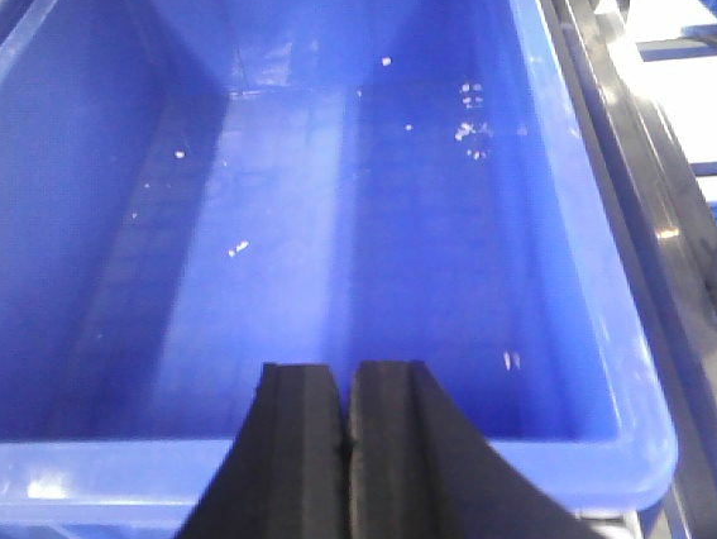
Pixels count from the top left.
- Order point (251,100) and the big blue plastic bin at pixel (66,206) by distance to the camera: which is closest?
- the big blue plastic bin at pixel (66,206)
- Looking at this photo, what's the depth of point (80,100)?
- roughly 480 millimetres
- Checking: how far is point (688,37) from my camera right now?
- roughly 1010 millimetres
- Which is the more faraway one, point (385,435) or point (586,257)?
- point (586,257)
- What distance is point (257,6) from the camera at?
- roughly 578 millimetres
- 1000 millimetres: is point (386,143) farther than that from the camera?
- no
